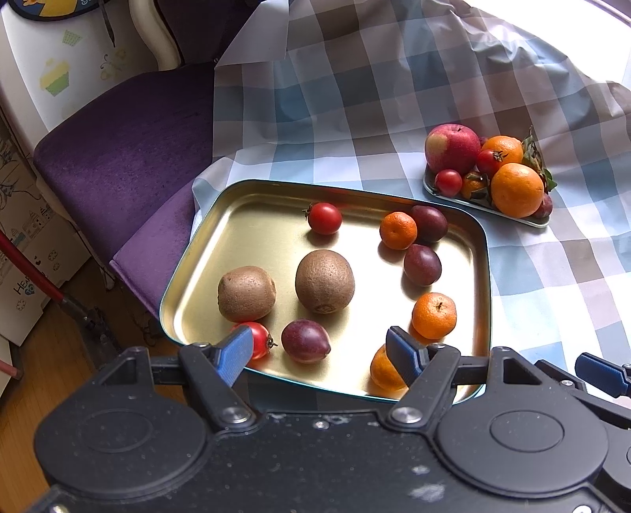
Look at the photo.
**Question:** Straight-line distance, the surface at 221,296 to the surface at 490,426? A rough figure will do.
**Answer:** ~24 cm

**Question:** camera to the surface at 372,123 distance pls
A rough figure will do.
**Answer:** ~46 cm

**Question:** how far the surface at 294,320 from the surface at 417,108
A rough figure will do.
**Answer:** ~39 cm

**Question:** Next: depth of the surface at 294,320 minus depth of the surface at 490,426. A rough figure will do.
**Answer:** ~22 cm

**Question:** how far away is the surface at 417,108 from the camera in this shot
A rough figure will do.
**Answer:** ~43 cm

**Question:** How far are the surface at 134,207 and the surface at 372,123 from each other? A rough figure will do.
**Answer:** ~41 cm

